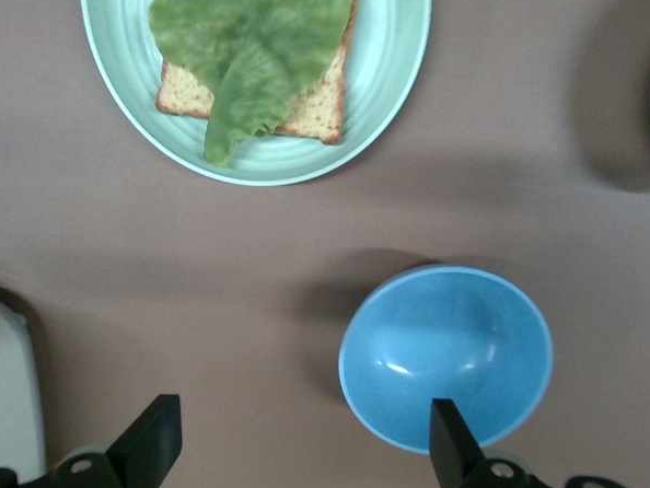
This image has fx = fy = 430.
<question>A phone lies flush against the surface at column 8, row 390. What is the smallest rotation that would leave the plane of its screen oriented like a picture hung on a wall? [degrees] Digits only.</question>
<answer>2</answer>
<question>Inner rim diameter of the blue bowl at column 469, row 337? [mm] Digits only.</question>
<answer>129</answer>
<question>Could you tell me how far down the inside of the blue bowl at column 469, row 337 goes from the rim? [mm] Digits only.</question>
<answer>49</answer>
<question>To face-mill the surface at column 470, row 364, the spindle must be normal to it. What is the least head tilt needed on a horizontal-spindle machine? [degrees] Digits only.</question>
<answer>67</answer>
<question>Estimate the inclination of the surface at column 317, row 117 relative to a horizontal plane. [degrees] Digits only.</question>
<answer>2</answer>
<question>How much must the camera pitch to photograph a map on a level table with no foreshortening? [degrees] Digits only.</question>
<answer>15</answer>
